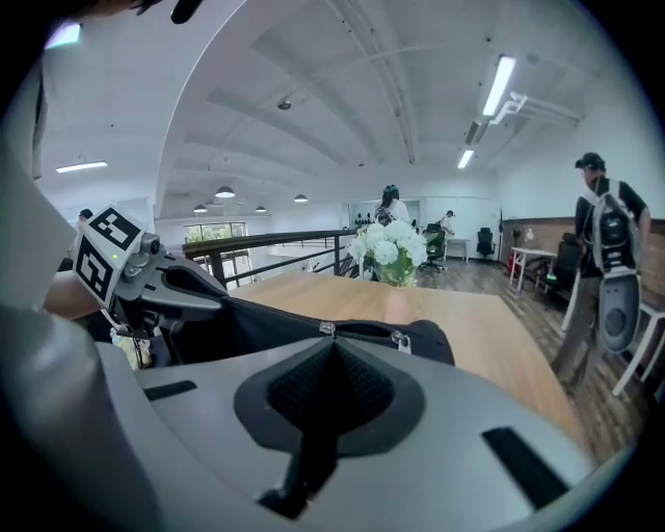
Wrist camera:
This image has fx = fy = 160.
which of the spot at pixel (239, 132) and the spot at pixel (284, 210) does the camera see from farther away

The spot at pixel (284, 210)

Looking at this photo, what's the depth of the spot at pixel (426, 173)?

4.63m

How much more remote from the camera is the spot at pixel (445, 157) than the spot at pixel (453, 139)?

1.01m

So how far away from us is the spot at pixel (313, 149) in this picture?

4.22m

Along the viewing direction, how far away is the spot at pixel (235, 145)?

3.20m

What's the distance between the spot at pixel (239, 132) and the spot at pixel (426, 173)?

5.84m

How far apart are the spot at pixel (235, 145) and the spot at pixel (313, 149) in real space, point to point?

2.27m

